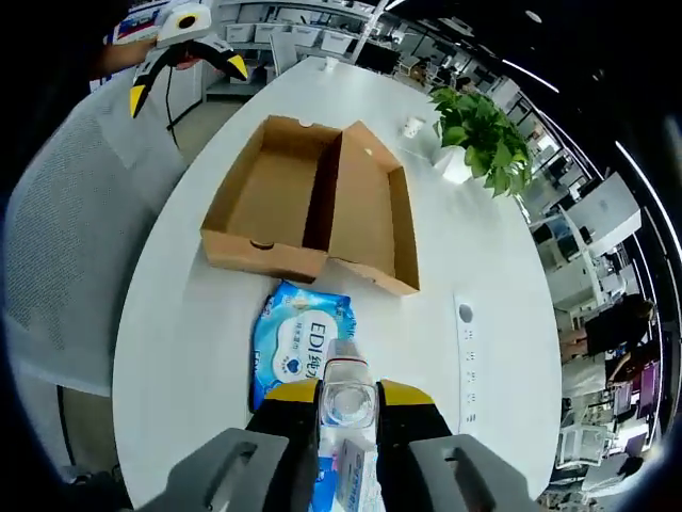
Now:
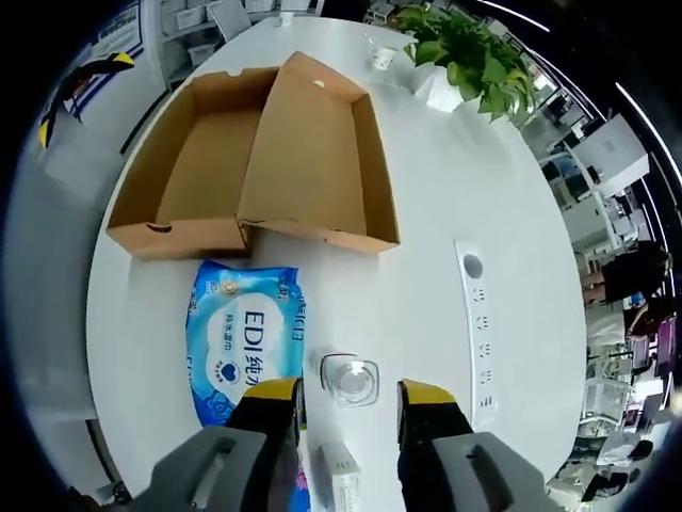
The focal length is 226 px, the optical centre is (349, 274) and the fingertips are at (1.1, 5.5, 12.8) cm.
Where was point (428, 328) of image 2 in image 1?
[431, 354]
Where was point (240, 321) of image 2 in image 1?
[307, 329]
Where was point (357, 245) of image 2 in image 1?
[391, 287]
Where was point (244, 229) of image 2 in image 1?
[325, 263]
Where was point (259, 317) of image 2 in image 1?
[322, 328]
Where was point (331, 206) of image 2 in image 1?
[377, 255]
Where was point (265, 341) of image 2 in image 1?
[325, 346]
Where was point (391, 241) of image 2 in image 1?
[415, 287]
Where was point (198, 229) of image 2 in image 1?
[295, 255]
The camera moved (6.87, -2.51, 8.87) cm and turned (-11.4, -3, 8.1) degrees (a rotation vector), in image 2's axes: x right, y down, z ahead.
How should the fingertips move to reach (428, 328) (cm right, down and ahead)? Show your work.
Same point in image 1: (431, 354)
Lens distortion: too large to triangulate
Estimated depth ≈ 26.7 cm
Right of the camera ≈ 10.0 cm
Down from the camera ≈ 6.7 cm
Offset = (right, down, depth) - fingertips = (10.0, 6.7, 26.7) - (1.1, 5.5, 12.8) = (8.9, 1.2, 13.9) cm
Between the fingers? no
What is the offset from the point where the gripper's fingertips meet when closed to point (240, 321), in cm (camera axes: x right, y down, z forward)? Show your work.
Same point in image 1: (307, 329)
Lens distortion: too large to triangulate
Estimated depth ≈ 18.6 cm
Right of the camera ≈ -10.0 cm
Down from the camera ≈ 4.3 cm
Offset = (right, down, depth) - fingertips = (-10.0, 4.3, 18.6) - (1.1, 5.5, 12.8) = (-11.1, -1.2, 5.8) cm
Between the fingers? no
